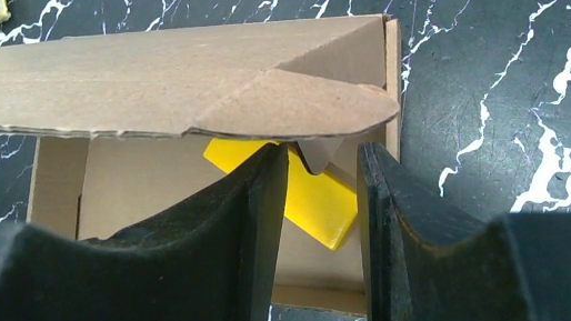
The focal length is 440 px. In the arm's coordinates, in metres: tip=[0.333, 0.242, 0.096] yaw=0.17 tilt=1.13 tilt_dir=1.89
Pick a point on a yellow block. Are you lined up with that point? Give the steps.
Yellow block: at (321, 203)
Spot straight below the gripper: (370, 167)
Gap right in the image ≈ -0.020 m
Gap up in the image ≈ -0.018 m
Image right, in the arm's axes = (cos(yaw), sin(yaw)) = (cos(0.17), sin(0.17)) = (0.986, 0.169)
Image up, in the arm's axes = (-sin(yaw), cos(yaw)) = (-0.169, 0.986)
Move = gap right · image right + gap up · image up = -0.020 · (0.986, 0.169) + (-0.018) · (-0.169, 0.986) = (-0.017, -0.021) m
New position = tip + move = (0.333, 0.242) + (-0.017, -0.021) = (0.316, 0.221) m
Distance to move = √((-0.017)² + (-0.021)²) = 0.027 m
Lined up (within 0.02 m)? 0.027 ≥ 0.02, so no
